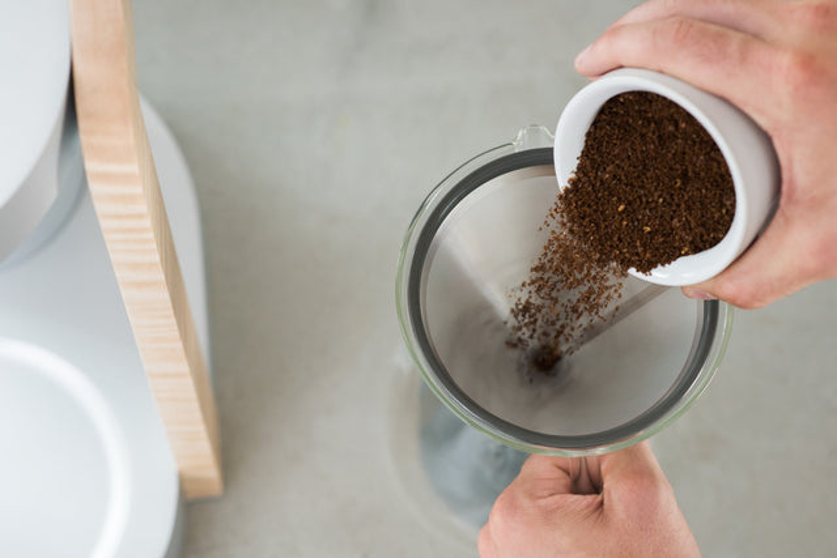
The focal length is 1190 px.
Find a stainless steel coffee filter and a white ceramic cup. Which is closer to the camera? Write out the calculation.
Stainless steel coffee filter: pixel (478, 316), depth ≈ 46.7 cm
White ceramic cup: pixel (725, 133), depth ≈ 34.9 cm
Comparison: 34.9 < 46.7
Closer: white ceramic cup
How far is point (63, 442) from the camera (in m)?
0.516
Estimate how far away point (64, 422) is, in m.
0.517
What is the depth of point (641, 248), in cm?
40.2
